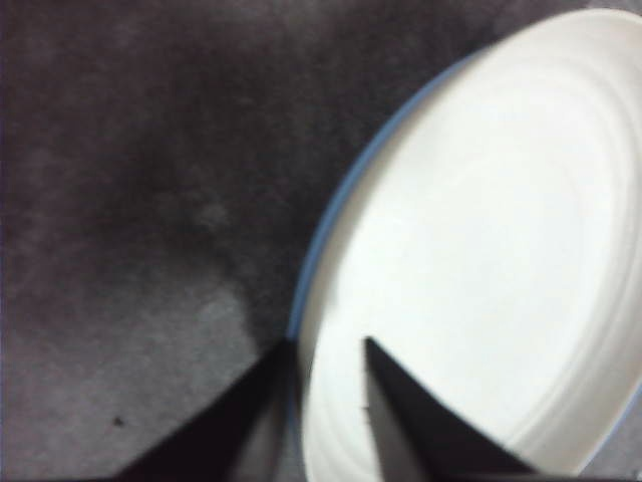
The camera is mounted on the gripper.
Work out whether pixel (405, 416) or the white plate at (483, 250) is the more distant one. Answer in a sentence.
The white plate at (483, 250) is farther.
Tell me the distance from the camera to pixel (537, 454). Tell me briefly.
Close to 21.6 cm.
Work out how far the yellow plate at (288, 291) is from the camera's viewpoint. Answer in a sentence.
The camera can't see the yellow plate from here.
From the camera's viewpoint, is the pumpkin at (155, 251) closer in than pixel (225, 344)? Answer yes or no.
I can't see the pumpkin here.
